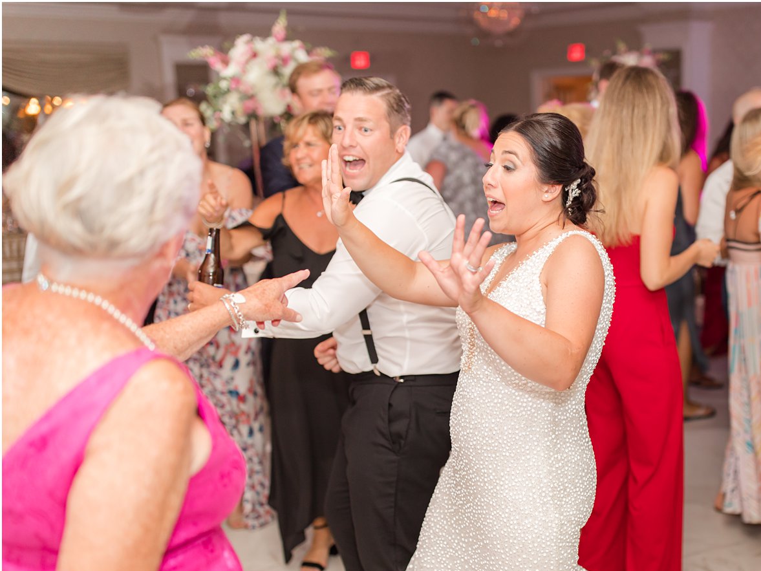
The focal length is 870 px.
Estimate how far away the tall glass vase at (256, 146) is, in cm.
412.1
